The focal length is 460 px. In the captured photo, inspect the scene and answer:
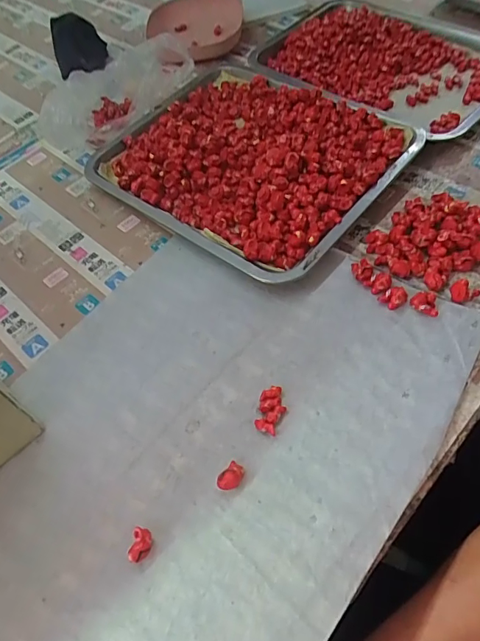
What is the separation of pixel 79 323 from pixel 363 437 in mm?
268

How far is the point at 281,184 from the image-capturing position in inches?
17.92

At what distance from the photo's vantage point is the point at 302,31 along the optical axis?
2.168 ft

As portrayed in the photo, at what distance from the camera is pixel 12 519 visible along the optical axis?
33.0 cm

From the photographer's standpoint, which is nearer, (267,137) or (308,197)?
(308,197)

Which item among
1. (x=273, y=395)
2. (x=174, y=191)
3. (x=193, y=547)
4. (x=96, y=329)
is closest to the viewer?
(x=193, y=547)

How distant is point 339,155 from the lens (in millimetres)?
475

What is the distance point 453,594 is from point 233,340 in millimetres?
248

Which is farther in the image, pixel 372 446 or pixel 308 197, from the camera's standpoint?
pixel 308 197

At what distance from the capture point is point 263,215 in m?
0.444

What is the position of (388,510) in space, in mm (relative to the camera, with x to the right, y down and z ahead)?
(99, 127, 307)

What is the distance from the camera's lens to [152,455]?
13.65 inches

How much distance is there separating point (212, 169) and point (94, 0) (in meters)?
0.578

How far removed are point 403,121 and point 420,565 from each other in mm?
478

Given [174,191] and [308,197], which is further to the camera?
[174,191]

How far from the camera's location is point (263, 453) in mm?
339

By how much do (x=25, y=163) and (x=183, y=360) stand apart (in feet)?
1.240

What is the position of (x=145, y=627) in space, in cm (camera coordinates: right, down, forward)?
(-5.8, 18.9, 28.3)

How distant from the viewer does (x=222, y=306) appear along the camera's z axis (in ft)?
1.370

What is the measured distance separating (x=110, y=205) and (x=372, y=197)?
28.2 centimetres

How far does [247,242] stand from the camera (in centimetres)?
43.6

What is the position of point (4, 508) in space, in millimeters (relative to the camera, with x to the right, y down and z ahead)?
(-172, 137, 335)

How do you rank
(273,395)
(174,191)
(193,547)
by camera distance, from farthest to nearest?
(174,191) > (273,395) > (193,547)
